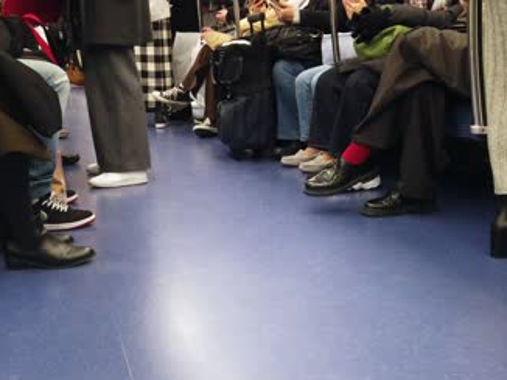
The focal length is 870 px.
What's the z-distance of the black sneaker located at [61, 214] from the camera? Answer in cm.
305.1
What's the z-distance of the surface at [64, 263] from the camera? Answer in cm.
264.9
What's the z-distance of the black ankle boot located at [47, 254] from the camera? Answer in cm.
263.6
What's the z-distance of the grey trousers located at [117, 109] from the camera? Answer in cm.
314.4
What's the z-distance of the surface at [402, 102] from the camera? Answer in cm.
295.6
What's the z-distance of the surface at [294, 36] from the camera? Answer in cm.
391.2
